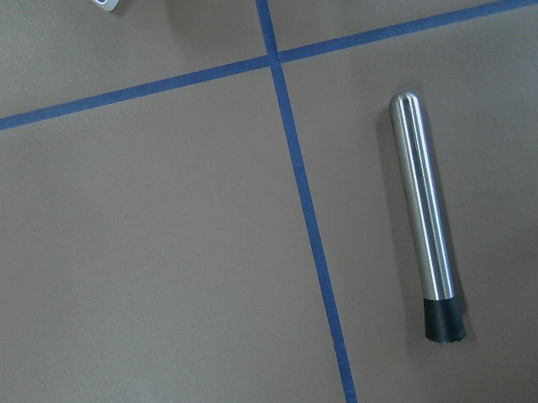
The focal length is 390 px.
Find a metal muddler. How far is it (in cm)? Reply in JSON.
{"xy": [445, 327], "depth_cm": 32.6}
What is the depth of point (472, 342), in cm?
34.6
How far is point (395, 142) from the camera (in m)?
0.333
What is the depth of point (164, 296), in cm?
34.8
